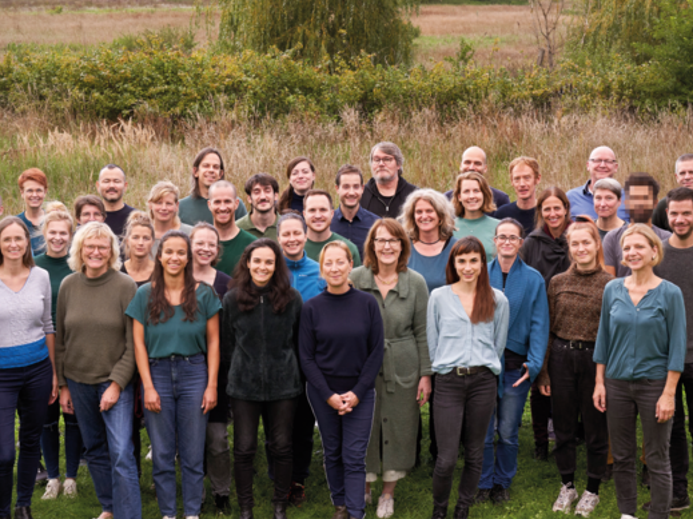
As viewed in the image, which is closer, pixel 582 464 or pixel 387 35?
pixel 582 464

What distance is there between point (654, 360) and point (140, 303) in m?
3.08

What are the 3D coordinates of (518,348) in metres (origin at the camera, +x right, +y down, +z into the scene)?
(1.13, 0.59, 5.07)

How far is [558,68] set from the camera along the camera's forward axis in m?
17.8

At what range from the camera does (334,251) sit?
4.68 m

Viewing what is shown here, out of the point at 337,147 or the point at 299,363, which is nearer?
the point at 299,363

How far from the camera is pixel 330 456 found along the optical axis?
4889 mm

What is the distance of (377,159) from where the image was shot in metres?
6.49

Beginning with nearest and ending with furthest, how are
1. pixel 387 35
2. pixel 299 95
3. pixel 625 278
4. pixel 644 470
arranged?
1. pixel 625 278
2. pixel 644 470
3. pixel 299 95
4. pixel 387 35

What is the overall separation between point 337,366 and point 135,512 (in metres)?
1.55

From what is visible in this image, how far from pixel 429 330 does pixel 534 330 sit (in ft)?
2.32

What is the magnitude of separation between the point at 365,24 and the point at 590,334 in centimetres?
1476

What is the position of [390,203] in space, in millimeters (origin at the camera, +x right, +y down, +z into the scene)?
(378, -482, 6639)

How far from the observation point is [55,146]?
12.7 metres

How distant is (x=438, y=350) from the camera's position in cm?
485

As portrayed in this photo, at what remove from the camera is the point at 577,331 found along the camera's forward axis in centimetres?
492

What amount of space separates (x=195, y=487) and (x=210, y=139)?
353 inches

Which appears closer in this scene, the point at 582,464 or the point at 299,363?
the point at 299,363

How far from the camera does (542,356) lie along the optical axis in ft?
16.4

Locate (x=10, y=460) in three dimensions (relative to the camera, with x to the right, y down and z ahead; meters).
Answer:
(-2.06, 1.24, 4.74)

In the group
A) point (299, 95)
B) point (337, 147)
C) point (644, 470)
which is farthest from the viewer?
point (299, 95)

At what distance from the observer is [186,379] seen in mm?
4716

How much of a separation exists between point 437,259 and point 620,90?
1206 centimetres
